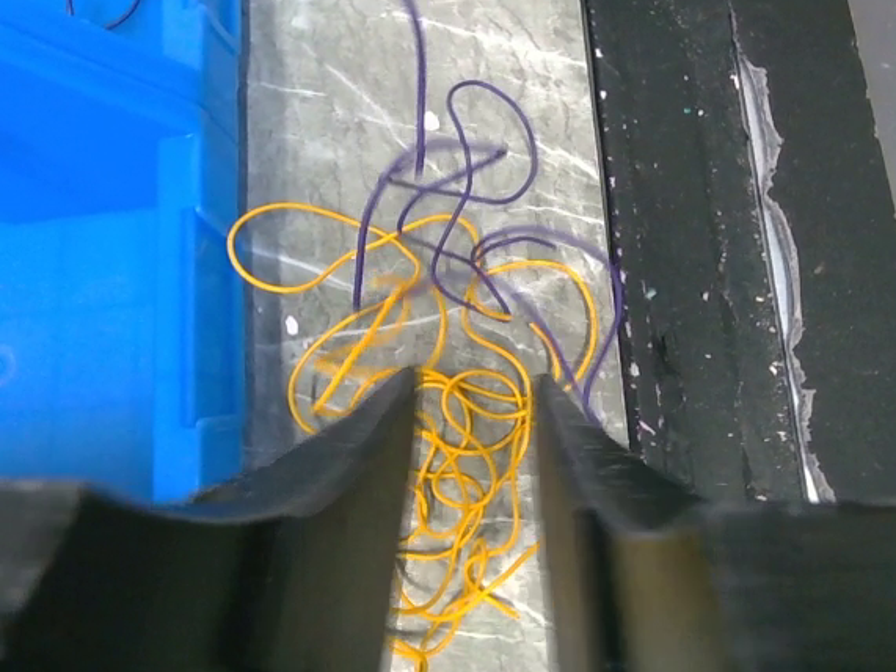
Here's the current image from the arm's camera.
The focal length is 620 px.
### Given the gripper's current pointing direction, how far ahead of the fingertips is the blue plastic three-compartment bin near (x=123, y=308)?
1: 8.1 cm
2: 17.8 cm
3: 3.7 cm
1: 8.1 cm

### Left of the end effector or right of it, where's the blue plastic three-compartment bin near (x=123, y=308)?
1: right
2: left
2: left

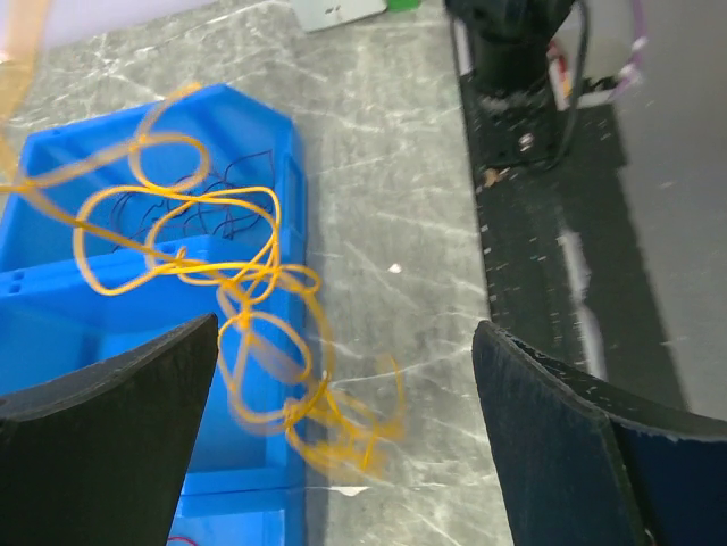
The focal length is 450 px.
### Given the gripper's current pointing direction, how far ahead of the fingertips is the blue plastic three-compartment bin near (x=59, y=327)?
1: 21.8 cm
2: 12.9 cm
2: 12.9 cm

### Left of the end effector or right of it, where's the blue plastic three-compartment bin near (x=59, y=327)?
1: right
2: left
2: left

